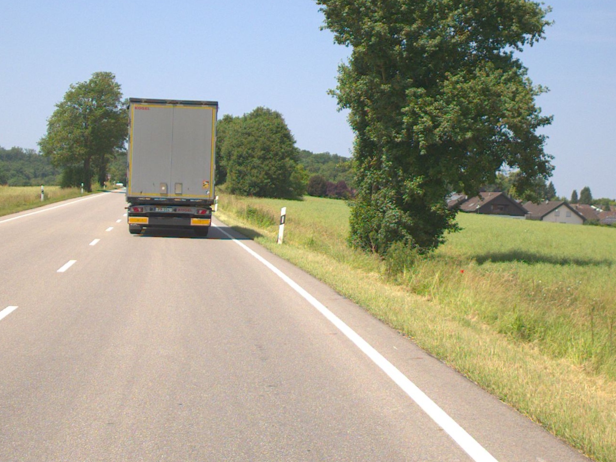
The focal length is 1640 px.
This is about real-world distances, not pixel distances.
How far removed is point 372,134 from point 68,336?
97.3ft

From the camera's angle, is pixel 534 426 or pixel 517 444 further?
pixel 534 426

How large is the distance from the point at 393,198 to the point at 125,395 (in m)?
32.3

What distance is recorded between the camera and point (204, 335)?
16829mm

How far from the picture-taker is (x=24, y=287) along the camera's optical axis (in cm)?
2369

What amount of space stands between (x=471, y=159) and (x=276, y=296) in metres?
20.6

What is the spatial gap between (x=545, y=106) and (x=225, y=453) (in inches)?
1322

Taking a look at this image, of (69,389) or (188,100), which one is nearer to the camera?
(69,389)

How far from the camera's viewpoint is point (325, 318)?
19.2m

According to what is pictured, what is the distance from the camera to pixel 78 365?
1397cm

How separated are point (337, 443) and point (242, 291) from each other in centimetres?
1405

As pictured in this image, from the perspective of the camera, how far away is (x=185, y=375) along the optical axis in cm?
1327

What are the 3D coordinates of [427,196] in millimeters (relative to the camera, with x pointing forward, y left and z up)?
(42777, -3114, 892)

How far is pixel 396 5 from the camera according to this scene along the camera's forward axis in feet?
137

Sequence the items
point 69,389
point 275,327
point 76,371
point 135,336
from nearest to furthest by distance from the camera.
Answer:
1. point 69,389
2. point 76,371
3. point 135,336
4. point 275,327

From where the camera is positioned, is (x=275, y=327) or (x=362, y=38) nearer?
(x=275, y=327)

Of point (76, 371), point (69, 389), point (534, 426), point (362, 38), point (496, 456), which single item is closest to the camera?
point (496, 456)

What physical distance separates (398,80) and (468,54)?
1.94 metres

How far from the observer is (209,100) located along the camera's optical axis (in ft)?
153

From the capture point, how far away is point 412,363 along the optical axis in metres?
14.4

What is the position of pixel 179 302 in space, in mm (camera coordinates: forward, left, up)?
(21358, 1675, -918)

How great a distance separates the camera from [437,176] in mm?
42171

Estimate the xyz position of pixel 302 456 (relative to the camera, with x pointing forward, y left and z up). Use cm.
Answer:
(944, 3, -128)
